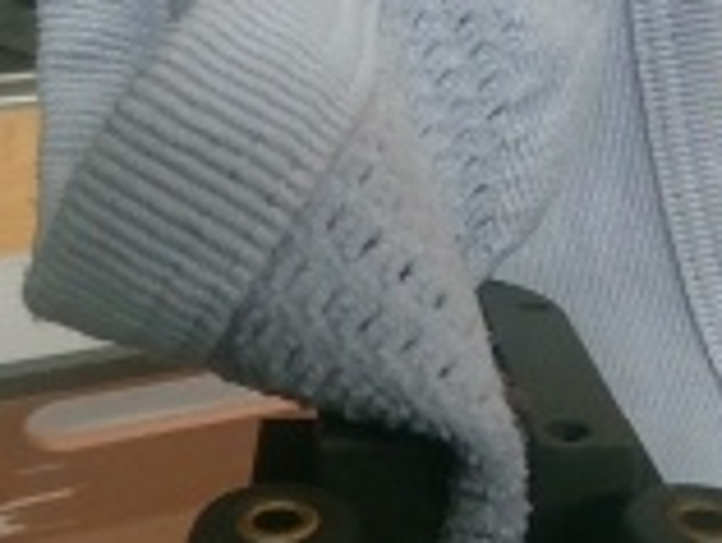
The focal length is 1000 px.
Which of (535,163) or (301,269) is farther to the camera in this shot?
(535,163)

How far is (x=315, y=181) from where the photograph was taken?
0.257ft

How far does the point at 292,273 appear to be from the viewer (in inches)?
3.08

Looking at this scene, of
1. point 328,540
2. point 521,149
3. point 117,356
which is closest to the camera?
point 328,540

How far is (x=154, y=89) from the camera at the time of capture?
0.251ft

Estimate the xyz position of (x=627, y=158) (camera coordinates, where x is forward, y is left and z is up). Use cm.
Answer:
(13.7, -3.6, 1.5)

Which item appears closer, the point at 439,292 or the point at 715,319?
the point at 439,292

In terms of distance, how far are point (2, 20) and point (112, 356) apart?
4.044 ft

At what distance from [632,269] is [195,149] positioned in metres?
0.079

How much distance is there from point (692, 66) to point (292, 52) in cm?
7.4

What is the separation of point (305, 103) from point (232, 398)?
0.691 feet

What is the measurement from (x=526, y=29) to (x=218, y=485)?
0.216 meters

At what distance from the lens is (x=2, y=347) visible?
0.345 metres

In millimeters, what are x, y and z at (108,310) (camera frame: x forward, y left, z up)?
(81, 20, -3)

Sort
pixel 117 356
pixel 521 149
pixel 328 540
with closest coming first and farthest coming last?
1. pixel 328 540
2. pixel 521 149
3. pixel 117 356

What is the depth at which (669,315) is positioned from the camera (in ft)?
0.450

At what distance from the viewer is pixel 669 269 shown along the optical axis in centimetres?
13.8

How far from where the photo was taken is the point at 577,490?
8.2 cm

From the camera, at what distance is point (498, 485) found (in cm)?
8.1

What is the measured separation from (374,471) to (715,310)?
7.3 cm

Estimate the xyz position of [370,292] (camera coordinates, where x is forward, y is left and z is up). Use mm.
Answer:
(80, -1, -2)

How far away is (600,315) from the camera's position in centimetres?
13.7
